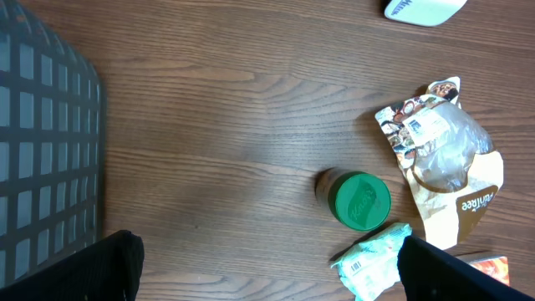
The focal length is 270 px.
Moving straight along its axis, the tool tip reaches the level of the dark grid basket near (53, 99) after 147 mm.
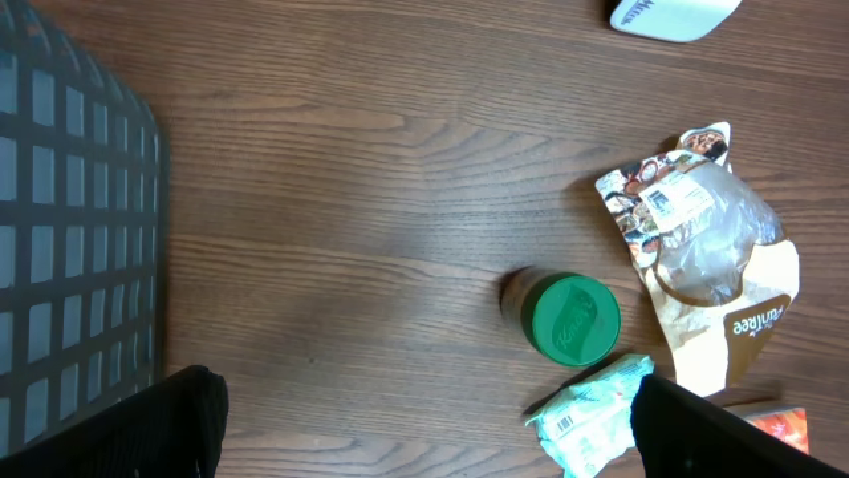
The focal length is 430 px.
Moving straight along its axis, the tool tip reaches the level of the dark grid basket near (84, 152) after 148 mm.
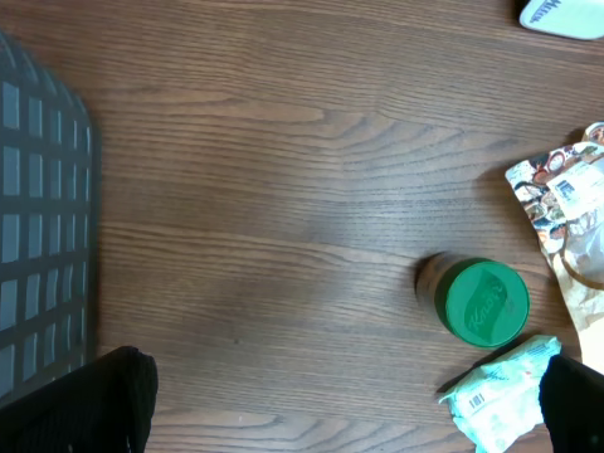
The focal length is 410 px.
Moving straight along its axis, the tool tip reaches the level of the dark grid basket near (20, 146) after 147 mm.
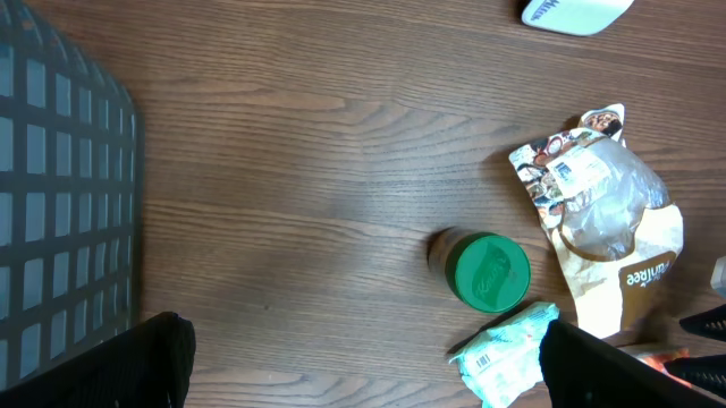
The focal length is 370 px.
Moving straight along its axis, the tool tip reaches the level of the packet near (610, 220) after 245 mm.
